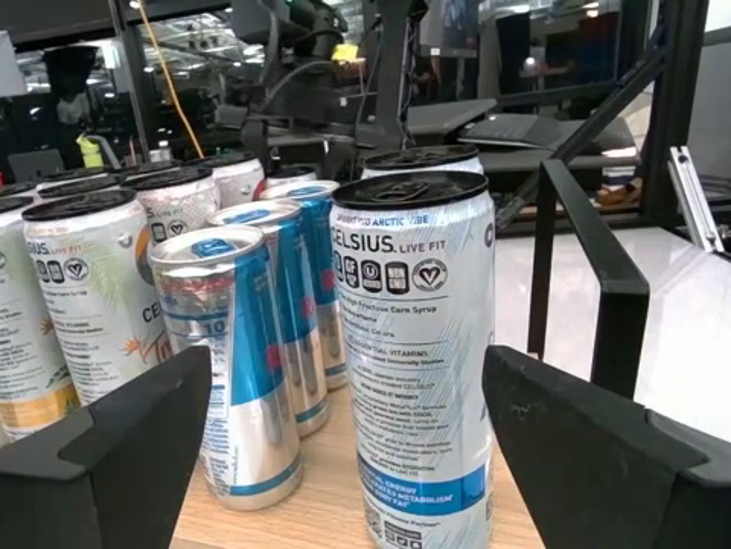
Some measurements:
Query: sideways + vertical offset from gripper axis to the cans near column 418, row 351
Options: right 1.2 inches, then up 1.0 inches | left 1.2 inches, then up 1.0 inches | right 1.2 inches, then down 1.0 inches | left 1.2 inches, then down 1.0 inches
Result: right 1.2 inches, then down 1.0 inches
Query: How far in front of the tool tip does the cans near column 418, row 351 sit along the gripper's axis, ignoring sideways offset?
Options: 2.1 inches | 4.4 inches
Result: 2.1 inches
